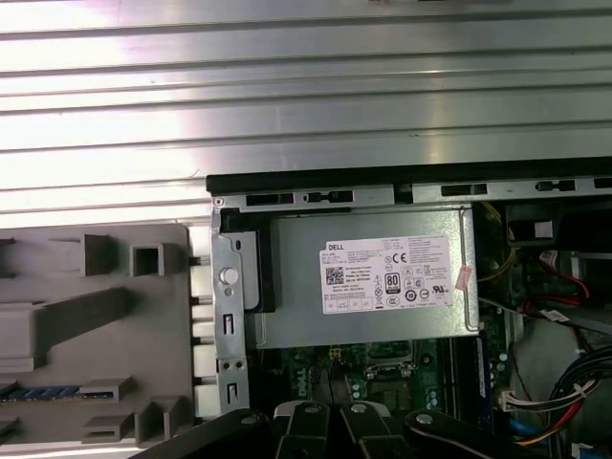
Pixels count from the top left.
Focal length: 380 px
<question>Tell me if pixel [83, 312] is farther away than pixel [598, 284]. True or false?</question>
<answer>false</answer>
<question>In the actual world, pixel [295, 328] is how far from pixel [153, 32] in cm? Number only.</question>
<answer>34.5</answer>
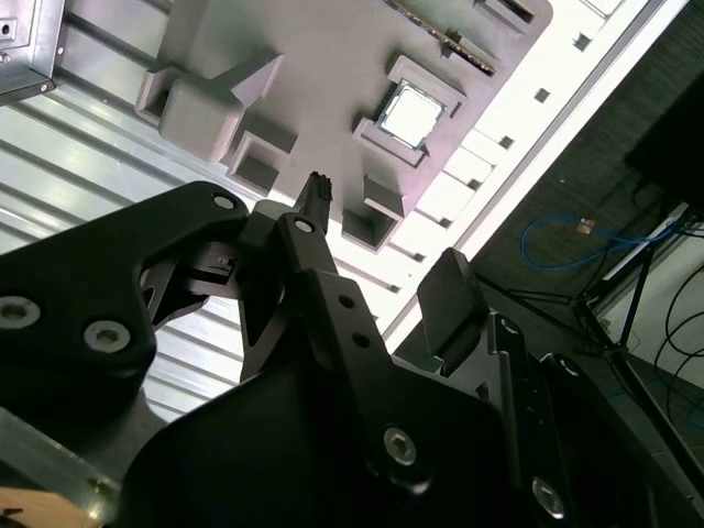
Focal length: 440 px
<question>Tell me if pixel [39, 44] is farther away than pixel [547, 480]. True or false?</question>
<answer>true</answer>
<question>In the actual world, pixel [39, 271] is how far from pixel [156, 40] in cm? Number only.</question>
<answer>29.3</answer>
